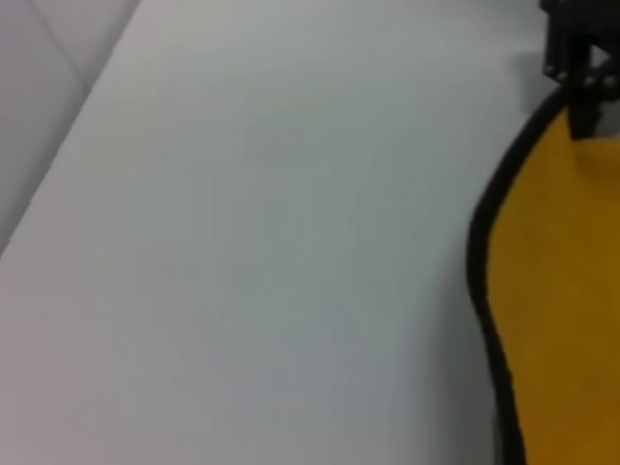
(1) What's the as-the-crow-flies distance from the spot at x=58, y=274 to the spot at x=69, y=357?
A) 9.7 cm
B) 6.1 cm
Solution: B
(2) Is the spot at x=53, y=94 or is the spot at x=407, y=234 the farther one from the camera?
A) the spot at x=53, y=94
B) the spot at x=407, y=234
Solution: A
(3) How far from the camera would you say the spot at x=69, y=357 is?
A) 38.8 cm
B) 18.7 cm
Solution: A
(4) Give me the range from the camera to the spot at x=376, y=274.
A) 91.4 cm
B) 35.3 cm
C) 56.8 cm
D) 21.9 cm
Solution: B
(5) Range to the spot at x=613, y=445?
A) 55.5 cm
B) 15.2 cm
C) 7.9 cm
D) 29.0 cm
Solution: D
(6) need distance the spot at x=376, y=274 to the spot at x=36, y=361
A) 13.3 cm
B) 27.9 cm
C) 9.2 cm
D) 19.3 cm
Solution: D
